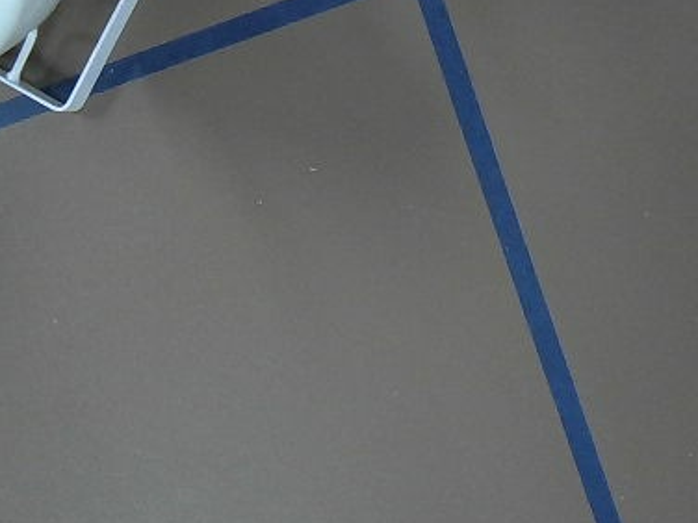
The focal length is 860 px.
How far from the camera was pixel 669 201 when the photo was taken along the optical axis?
0.35m

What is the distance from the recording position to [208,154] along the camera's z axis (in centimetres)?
35.6

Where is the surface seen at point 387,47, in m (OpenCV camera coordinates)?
(0.015, -0.087, 0.343)

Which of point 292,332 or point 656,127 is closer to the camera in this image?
point 656,127

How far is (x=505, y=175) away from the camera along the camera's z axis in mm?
349

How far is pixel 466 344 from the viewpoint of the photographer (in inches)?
14.27

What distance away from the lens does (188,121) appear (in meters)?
0.35

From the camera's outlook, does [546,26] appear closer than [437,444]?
Yes

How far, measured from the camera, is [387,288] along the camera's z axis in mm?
361

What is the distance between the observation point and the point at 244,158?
35.5 centimetres

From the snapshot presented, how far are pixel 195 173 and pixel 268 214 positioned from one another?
1.35 inches

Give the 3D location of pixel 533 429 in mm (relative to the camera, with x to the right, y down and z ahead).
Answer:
(77, 70, 367)

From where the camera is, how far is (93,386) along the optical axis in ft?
1.24

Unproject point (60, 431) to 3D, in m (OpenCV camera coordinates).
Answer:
(-0.124, 0.073, 0.381)

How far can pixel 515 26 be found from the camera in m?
0.34

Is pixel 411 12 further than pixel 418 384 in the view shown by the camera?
No

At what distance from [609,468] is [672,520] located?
3.5cm

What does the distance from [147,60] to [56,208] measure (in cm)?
7.3

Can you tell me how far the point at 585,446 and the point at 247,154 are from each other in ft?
0.61

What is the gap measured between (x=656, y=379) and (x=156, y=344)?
0.687 ft
